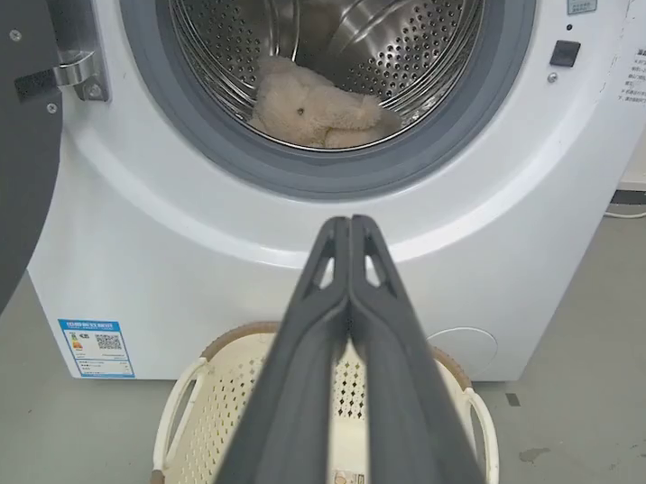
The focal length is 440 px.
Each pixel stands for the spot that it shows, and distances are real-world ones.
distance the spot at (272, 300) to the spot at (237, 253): 0.073 meters
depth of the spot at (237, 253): 0.476 meters
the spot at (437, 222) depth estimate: 0.464 meters
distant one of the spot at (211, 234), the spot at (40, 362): the spot at (40, 362)
